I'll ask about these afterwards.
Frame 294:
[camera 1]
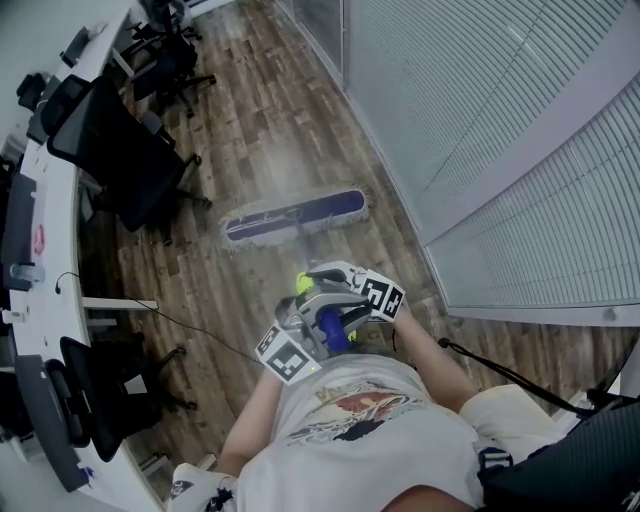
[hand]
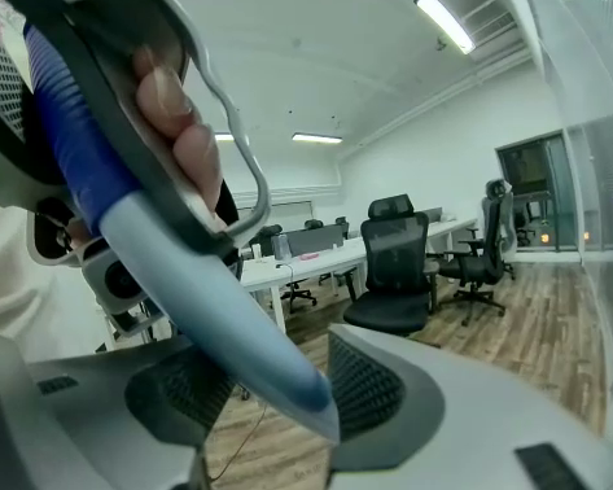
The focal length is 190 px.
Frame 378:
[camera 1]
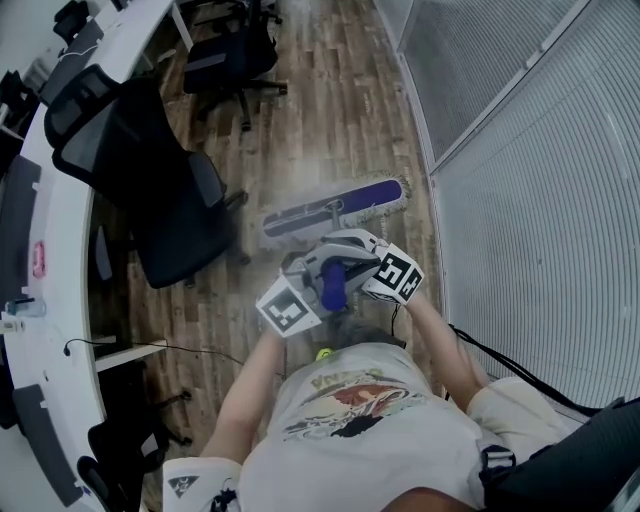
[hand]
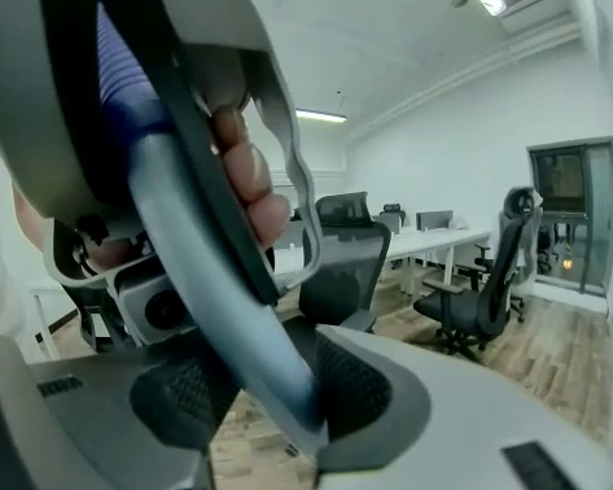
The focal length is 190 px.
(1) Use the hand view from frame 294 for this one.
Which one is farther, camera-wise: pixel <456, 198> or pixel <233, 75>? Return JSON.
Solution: {"estimate": "pixel <456, 198>"}
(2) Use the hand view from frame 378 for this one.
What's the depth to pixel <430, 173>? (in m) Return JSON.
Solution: {"estimate_m": 3.1}
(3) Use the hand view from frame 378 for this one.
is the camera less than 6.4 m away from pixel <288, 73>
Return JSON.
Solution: {"estimate": true}
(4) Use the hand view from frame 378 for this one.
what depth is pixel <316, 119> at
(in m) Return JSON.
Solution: {"estimate_m": 4.5}
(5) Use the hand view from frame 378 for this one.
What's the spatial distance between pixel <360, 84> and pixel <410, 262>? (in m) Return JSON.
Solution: {"estimate_m": 3.4}
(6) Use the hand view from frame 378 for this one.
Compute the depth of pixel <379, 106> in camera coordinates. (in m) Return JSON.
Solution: {"estimate_m": 3.7}
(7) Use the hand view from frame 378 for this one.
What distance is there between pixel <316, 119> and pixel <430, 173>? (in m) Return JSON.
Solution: {"estimate_m": 3.1}
